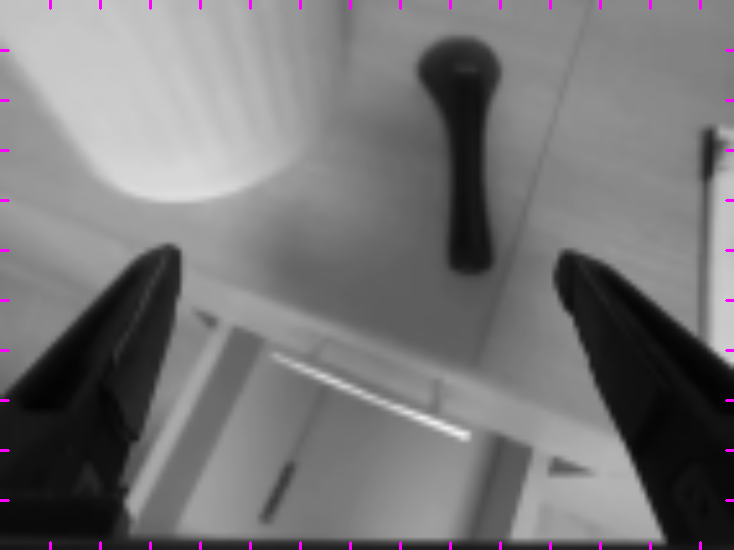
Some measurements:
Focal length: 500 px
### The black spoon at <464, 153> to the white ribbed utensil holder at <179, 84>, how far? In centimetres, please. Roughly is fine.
My estimate is 14 centimetres.

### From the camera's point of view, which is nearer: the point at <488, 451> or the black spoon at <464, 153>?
Closer: the black spoon at <464, 153>

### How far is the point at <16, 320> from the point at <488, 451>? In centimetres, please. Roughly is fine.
Around 96 centimetres.

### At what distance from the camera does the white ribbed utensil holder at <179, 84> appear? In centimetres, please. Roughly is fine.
It's about 18 centimetres away.

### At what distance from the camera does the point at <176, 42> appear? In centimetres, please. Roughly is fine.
The depth is 16 centimetres.

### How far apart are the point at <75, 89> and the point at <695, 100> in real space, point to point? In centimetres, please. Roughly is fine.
Just about 33 centimetres.

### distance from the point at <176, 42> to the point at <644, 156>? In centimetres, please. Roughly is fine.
~25 centimetres

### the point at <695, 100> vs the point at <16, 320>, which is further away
the point at <16, 320>

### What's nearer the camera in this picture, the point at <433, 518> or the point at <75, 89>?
The point at <75, 89> is the nearer one.

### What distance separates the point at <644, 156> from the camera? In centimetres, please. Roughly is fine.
The depth is 29 centimetres.

